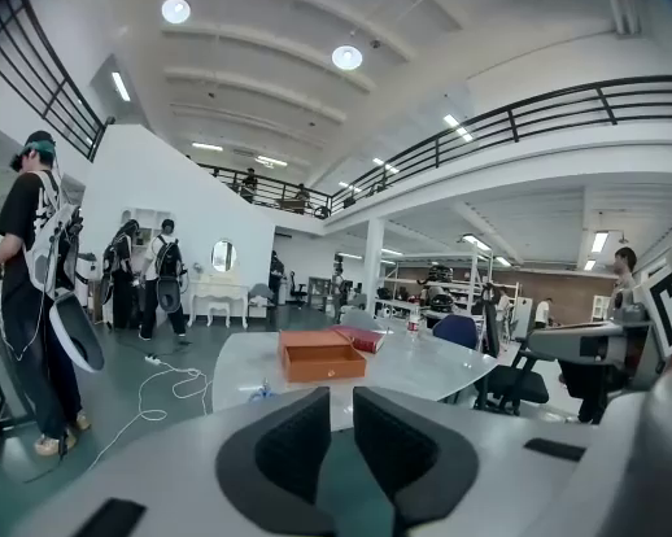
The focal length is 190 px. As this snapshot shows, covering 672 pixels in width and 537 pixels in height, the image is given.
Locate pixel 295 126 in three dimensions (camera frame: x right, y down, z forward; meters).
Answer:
(-1.411, -4.926, 6.037)

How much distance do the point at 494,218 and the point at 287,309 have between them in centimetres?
566.1

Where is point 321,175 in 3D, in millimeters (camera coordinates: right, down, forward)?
(-571, -3522, 7152)

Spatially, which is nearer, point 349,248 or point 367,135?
point 367,135

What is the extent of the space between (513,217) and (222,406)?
16.266ft

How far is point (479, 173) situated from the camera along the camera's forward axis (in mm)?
2027

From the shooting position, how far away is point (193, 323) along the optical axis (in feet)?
9.47

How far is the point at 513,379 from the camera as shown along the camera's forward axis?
0.98 meters

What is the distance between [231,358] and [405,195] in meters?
3.42

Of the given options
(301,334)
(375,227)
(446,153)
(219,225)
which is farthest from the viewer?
(375,227)

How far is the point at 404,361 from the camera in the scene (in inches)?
27.76

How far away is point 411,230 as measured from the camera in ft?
16.62

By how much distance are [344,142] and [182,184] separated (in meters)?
4.77

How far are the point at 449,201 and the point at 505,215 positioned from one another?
1.88 metres

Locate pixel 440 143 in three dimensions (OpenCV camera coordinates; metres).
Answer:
(1.818, -2.286, 2.979)

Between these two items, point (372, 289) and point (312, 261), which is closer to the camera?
point (372, 289)

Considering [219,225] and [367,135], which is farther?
[367,135]

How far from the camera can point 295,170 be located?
8.13m

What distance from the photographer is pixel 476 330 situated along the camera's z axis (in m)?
1.51

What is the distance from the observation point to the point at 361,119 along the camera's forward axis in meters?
4.99

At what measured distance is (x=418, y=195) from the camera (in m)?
2.94

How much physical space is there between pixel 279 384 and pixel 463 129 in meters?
4.12

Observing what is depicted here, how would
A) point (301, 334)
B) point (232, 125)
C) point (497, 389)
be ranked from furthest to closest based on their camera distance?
point (232, 125) > point (497, 389) > point (301, 334)
